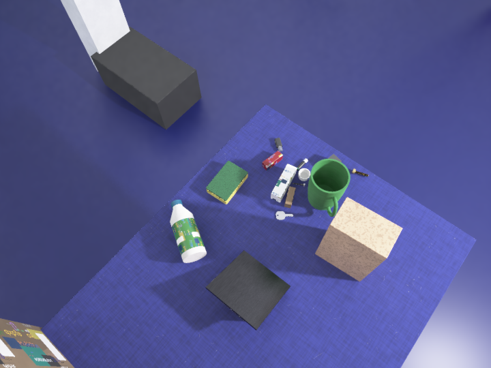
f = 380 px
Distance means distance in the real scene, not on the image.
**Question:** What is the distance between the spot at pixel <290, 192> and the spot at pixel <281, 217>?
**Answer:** 7 centimeters.

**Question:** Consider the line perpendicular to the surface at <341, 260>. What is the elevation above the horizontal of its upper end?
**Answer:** 0°.

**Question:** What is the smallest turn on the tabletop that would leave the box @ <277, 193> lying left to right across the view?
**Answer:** 62°.

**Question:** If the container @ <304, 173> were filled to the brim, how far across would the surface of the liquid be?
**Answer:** 3 centimeters.

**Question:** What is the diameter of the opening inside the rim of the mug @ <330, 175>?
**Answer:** 9 centimeters.

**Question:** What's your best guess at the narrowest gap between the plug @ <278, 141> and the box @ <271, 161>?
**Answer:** 1 centimeter.

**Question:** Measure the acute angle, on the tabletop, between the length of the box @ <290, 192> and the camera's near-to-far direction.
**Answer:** 18°.

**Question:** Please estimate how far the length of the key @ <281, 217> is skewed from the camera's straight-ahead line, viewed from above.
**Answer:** 87°.

